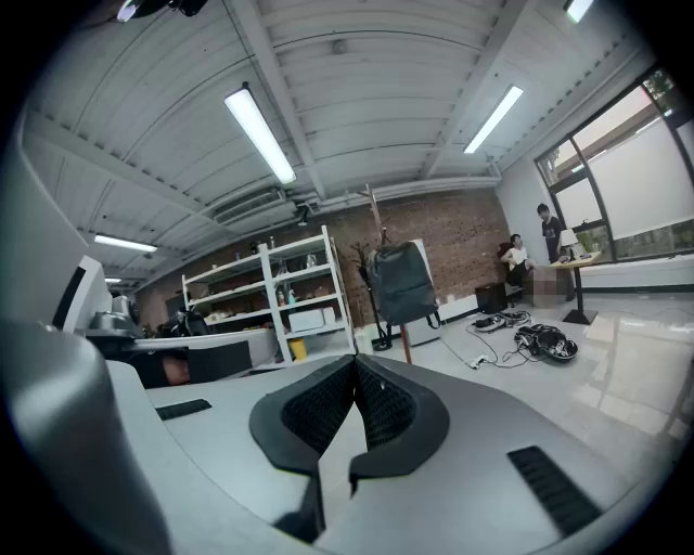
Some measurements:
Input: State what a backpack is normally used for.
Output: Carrying belongings on your back
Input: What is the depth value of the point at [407, 177]?
Output: Maybe 2.70 m.
Input: Based on this photo, what's the distance between the point at [452, 281] and the backpack at [403, 285]?
Output: They're about 2.47 m apart.
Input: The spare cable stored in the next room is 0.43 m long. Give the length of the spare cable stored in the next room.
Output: The spare cable is 0.43 m long.
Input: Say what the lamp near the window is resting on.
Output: The lamp is on the table.
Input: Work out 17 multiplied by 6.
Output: 102
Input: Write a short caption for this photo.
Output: Gripper's fisheye view of a workshop-style office
